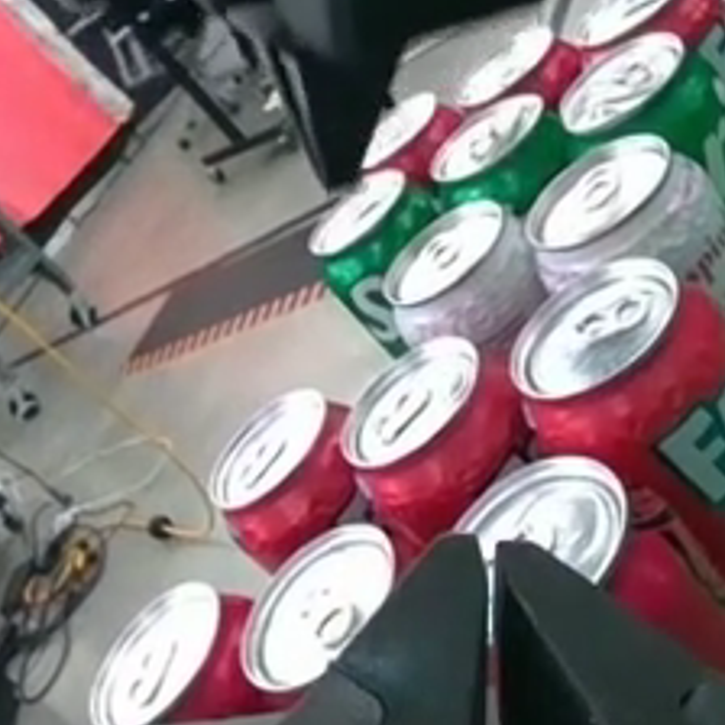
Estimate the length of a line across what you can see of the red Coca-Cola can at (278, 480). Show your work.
True size ≈ 5.0 cm
Edges: (224, 518), (338, 439)
Size in the image = √((338 - 224)² + (518 - 439)²) = 139 px
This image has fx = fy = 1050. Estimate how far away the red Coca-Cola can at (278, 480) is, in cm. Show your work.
Depth = focal length · true size / size in the image = 1050 · 5.0 / 139 = 37.8 cm
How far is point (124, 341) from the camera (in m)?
3.95
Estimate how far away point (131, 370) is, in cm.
369.9
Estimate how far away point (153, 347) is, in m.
3.69
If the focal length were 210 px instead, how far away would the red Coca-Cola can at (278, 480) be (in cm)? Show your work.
Depth = focal length · true size / size in the image = 210 · 5.0 / 139 = 7.6 cm
